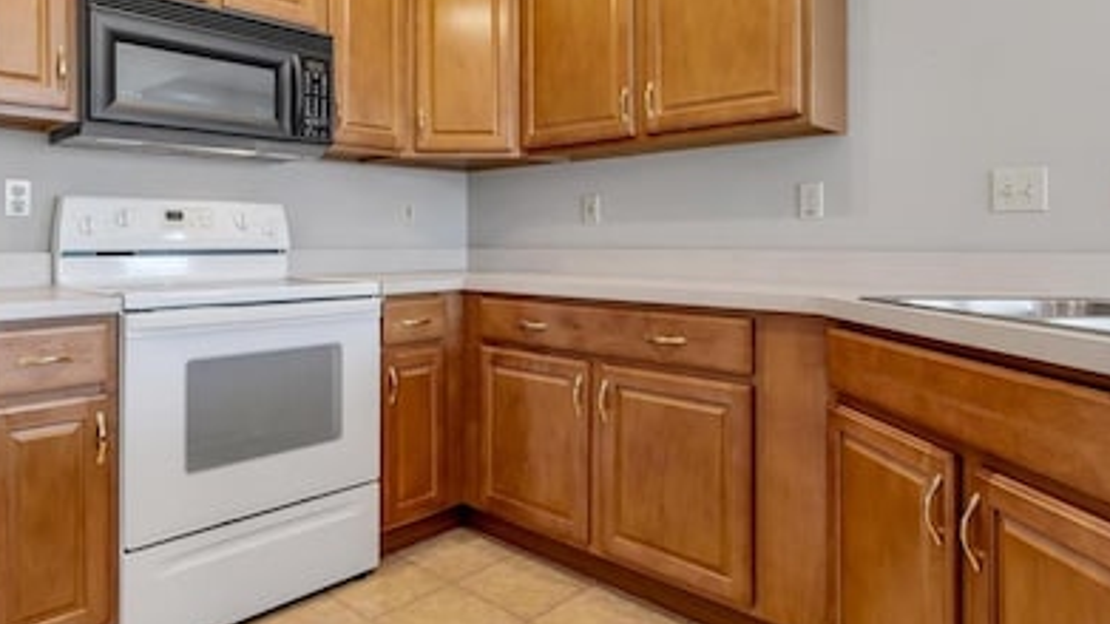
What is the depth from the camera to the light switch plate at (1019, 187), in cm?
200.2
